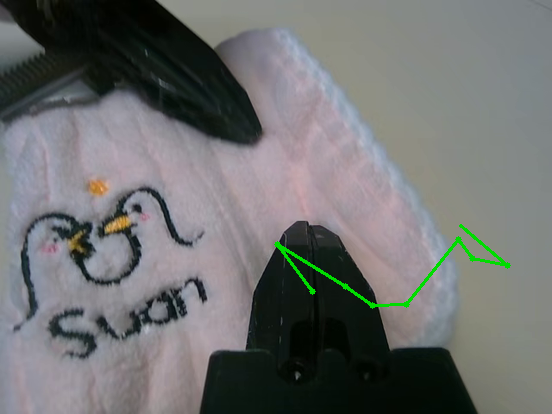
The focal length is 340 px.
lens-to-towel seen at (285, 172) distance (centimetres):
14
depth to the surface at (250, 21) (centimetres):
26
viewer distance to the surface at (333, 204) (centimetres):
13
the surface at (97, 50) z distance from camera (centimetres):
14
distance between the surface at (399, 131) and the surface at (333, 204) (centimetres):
9
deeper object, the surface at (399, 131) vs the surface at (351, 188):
surface at (399, 131)
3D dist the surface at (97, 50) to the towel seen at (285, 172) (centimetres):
9
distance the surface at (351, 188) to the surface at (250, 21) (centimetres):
19
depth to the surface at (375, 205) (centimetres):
13
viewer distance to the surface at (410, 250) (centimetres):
12
